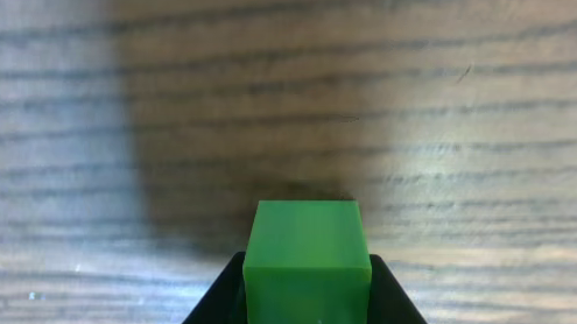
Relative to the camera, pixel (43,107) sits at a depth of 9.5 cm.
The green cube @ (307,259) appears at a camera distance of 7.5 cm.
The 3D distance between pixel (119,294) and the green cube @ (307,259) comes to 7.2 cm.
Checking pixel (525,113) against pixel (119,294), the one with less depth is pixel (525,113).
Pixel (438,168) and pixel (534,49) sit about 3.7 cm from each other.
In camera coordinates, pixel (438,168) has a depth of 10.0 cm.
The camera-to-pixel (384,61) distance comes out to 9.1 cm.
